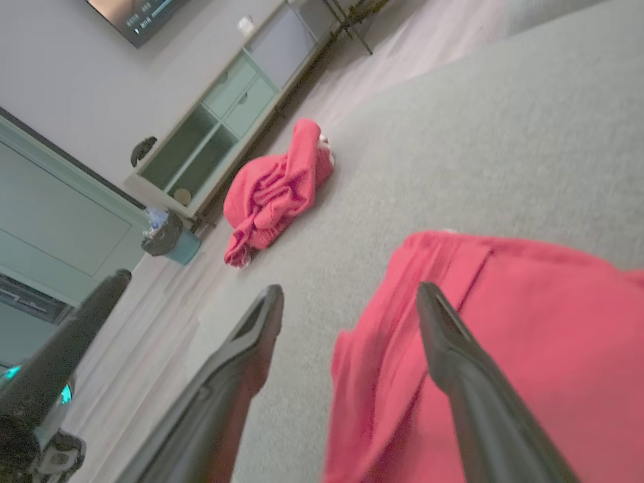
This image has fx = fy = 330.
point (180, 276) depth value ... 1.98 m
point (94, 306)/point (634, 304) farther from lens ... point (94, 306)
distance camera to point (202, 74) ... 2.31 m
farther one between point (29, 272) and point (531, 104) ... point (29, 272)
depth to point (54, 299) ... 2.28 m
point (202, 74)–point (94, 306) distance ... 2.49 m
